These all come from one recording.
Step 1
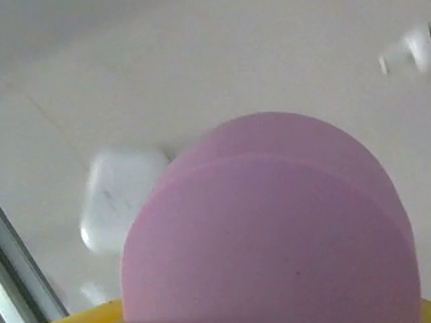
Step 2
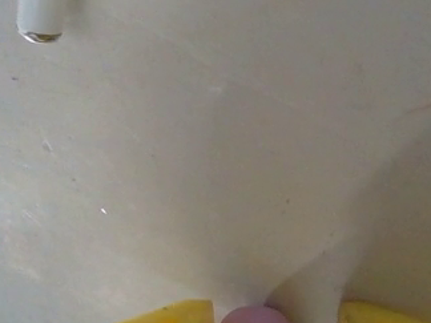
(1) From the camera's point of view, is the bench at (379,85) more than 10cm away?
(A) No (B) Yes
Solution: A
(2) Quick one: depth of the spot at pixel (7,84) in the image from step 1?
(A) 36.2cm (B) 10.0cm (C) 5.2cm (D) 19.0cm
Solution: A
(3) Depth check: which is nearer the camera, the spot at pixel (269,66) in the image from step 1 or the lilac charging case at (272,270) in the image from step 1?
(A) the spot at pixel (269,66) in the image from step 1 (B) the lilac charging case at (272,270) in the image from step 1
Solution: B
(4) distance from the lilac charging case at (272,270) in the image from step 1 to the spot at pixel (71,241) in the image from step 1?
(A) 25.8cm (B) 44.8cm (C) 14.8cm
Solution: A
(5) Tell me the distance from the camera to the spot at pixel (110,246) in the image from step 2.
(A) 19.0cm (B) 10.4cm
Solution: B
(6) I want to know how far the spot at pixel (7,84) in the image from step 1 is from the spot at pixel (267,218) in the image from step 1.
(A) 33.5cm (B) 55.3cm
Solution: A
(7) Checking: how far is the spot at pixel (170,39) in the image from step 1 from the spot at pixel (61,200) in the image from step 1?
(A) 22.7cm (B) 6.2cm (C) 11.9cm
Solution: C
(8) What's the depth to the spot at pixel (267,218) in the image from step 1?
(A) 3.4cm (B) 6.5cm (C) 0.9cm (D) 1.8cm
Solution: B
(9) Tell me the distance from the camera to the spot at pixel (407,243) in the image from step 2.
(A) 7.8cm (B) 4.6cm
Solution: A
